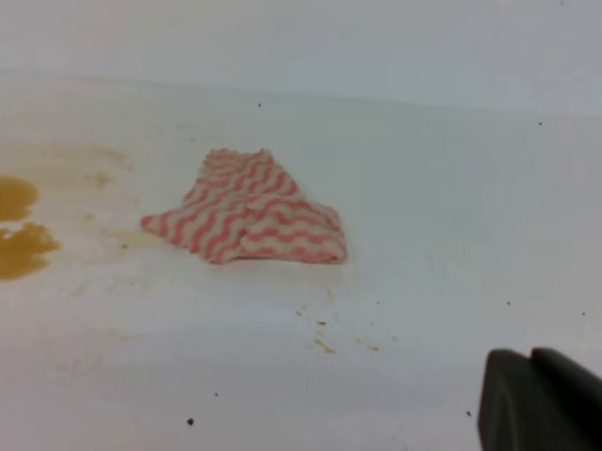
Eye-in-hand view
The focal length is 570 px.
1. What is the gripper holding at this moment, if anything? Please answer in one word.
Nothing
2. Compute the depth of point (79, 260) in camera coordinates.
390mm
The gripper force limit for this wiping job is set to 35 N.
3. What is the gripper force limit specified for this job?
35 N
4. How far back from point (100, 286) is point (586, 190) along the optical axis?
149mm
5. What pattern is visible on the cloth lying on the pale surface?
The cloth has wavy stripes in reddish-pink and a paler tone.
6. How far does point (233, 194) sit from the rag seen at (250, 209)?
53mm
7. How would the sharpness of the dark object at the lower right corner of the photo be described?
Soft and blurry
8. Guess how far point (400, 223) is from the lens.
454mm
